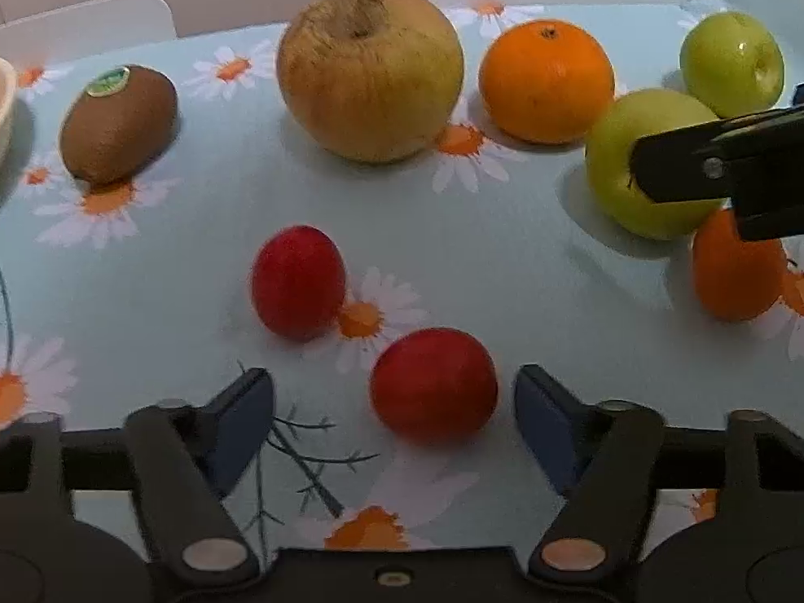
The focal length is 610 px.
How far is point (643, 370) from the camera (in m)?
0.173
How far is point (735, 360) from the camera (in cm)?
17.2
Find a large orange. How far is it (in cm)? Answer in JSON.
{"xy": [544, 77], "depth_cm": 22.8}
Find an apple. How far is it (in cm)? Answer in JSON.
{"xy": [729, 62], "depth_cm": 23.8}
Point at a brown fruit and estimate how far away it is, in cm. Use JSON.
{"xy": [118, 125], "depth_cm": 23.3}
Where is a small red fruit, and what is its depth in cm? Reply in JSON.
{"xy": [300, 275], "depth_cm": 17.1}
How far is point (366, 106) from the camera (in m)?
0.211
